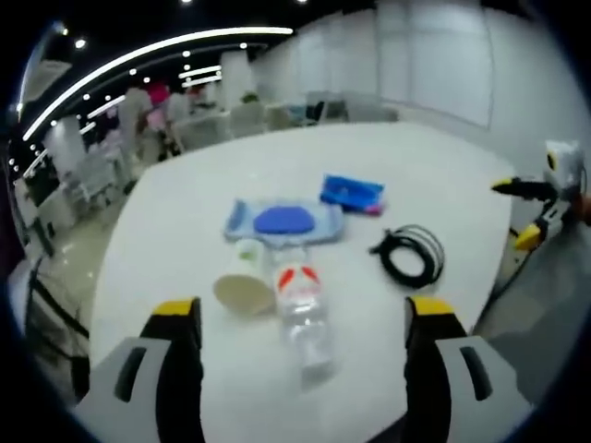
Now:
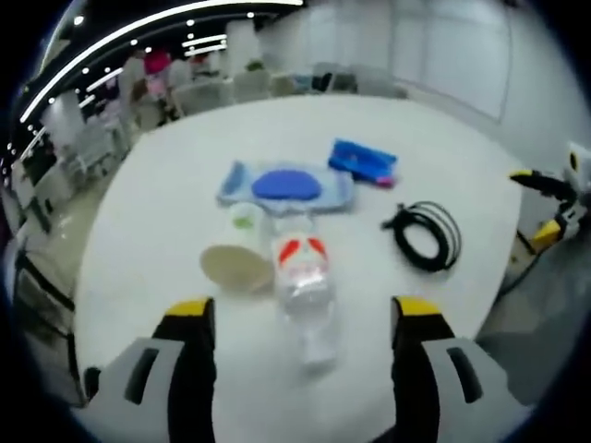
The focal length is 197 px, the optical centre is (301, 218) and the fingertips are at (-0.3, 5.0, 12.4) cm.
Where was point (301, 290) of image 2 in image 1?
[299, 309]
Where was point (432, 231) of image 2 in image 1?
[418, 251]
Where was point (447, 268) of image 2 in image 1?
[433, 282]
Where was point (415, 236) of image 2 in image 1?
[400, 258]
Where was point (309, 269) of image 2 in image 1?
[305, 291]
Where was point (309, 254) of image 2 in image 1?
[304, 279]
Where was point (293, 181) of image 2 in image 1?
[289, 216]
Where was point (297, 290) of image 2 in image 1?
[295, 309]
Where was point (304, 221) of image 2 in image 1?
[299, 253]
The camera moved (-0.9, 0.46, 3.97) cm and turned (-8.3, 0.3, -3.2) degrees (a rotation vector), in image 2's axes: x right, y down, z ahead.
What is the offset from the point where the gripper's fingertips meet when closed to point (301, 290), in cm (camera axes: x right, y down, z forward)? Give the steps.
Same point in image 1: (299, 309)
Lens distortion: too large to triangulate
Depth by eye ≈ 15.4 cm
Right of the camera ≈ 0.0 cm
Down from the camera ≈ 6.0 cm
From the fingertips = (right, down, depth) - fingertips = (0.0, 6.0, 15.4) - (-0.3, 5.0, 12.4) = (0.3, 1.0, 3.0) cm
Between the fingers? no
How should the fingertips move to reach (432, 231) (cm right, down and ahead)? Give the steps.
Same point in image 1: (418, 251)
Lens distortion: too large to triangulate
Depth by eye ≈ 25.5 cm
Right of the camera ≈ 20.3 cm
Down from the camera ≈ 2.0 cm
From the fingertips = (right, down, depth) - fingertips = (20.3, 2.0, 25.5) - (-0.3, 5.0, 12.4) = (20.6, -3.0, 13.1) cm
Between the fingers? no
